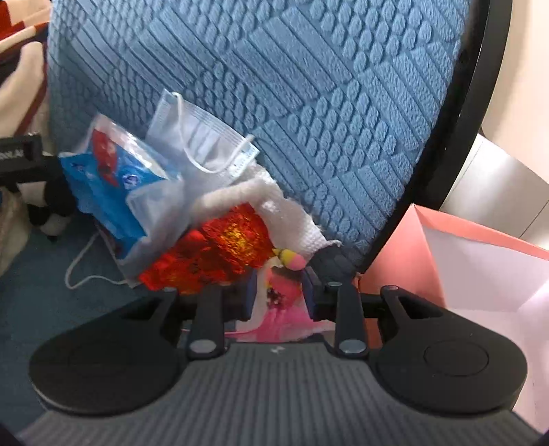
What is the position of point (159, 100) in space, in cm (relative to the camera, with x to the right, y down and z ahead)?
(-9.2, -8.6, 17.0)

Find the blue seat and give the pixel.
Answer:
[31, 288]

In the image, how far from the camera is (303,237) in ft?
0.64

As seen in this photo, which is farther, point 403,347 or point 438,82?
point 438,82

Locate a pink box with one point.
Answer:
[480,274]

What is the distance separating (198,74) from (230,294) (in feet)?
0.48

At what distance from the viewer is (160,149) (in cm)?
19.3

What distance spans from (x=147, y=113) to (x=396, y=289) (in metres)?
0.21

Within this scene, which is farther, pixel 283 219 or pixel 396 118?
pixel 283 219

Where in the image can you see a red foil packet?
(219, 250)

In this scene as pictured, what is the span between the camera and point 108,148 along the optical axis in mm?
178

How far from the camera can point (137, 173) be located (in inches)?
6.43

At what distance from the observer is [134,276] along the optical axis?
17.0 centimetres

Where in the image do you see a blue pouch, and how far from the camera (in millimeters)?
[113,178], 165 millimeters

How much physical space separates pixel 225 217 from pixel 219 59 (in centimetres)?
11.1

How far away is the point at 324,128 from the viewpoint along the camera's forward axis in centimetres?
16.0

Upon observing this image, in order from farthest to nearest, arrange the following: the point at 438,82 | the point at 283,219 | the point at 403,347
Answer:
the point at 283,219 → the point at 438,82 → the point at 403,347

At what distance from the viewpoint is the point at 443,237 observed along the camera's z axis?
0.16 metres

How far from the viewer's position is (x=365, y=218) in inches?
7.14

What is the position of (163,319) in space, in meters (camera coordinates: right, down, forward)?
(-0.034, 0.032, 0.065)

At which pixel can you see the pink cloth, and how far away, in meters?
(284, 315), 0.166 meters

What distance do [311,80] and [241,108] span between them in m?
0.05

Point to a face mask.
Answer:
(202, 137)
